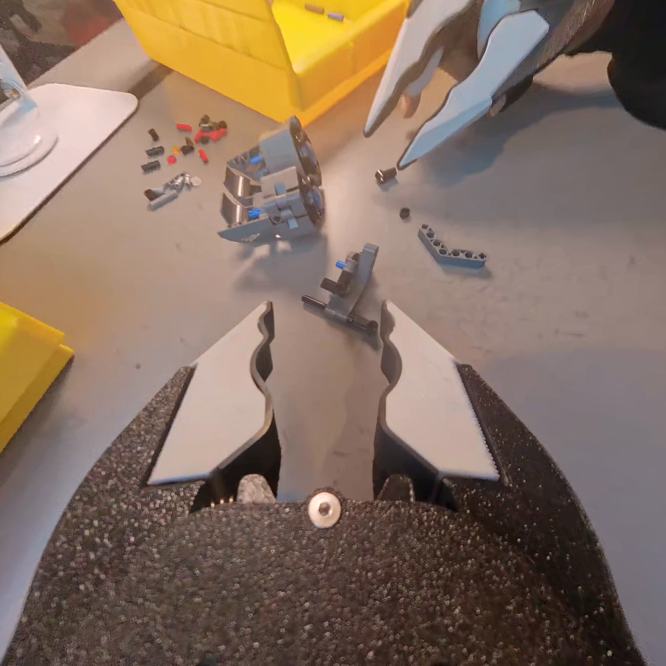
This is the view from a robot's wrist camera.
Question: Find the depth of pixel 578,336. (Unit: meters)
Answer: 0.16 m

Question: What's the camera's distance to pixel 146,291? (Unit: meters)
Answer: 0.21 m

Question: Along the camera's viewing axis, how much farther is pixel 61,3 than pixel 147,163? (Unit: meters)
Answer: 1.43 m

